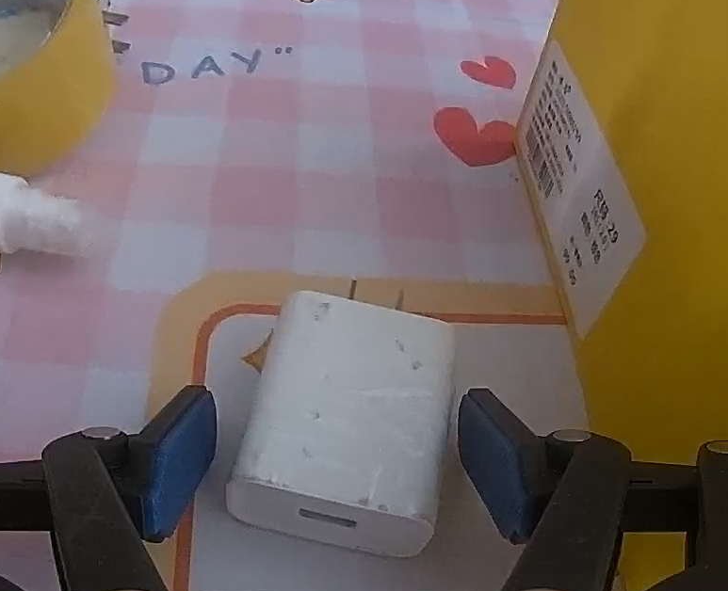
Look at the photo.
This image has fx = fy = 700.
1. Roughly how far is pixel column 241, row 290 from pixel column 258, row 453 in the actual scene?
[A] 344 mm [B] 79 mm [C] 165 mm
B
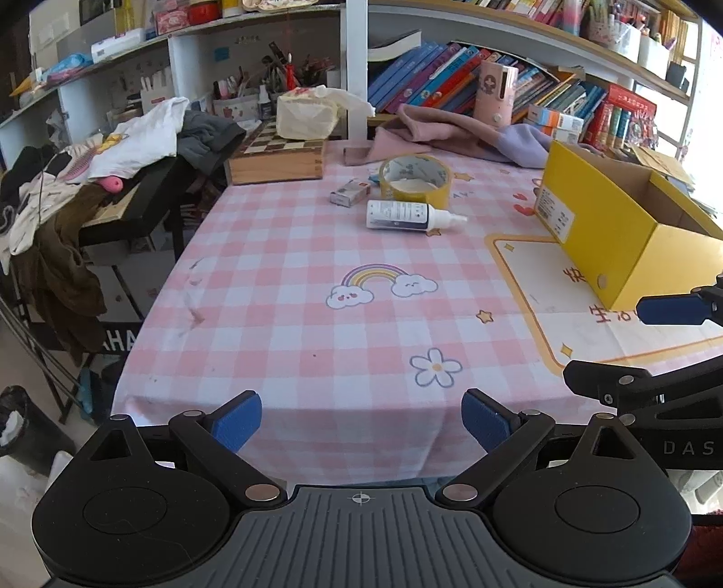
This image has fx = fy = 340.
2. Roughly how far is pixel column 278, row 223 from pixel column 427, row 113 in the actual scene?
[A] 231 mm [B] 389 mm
B
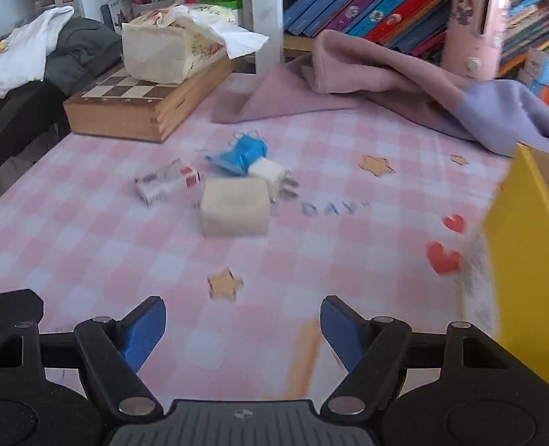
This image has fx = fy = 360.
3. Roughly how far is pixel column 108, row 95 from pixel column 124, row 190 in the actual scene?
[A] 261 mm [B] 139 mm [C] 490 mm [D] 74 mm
B
